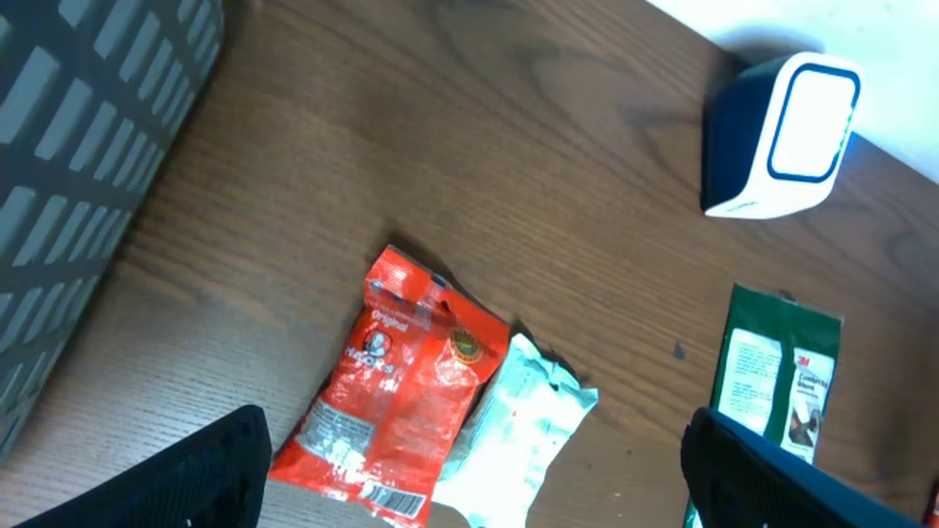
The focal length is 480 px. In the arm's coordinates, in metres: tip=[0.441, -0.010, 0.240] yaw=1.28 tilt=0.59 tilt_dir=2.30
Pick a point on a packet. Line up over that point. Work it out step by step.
Packet: pixel (363, 455)
Where the gripper would land: (355, 330)
Gap right in the picture ~ 0.006 m
Gap up in the picture ~ -0.078 m
Picture right, in the arm's axes = (cos(yaw), sin(yaw)) = (cos(1.28), sin(1.28)) = (0.287, 0.958)
Picture up, in the arm's axes = (-sin(yaw), cos(yaw)) = (-0.958, 0.287)
Move = gap right * picture right + gap up * picture up = 0.006 * (0.287, 0.958) + (-0.078) * (-0.958, 0.287) = (0.076, -0.017) m
Target = tip + move = (0.441, -0.010) + (0.076, -0.017) = (0.517, -0.027) m
Length of the move = sqrt(0.076**2 + (-0.017)**2) = 0.078 m
Lined up before moving (within 0.02 m)? 0.078 >= 0.02, so no
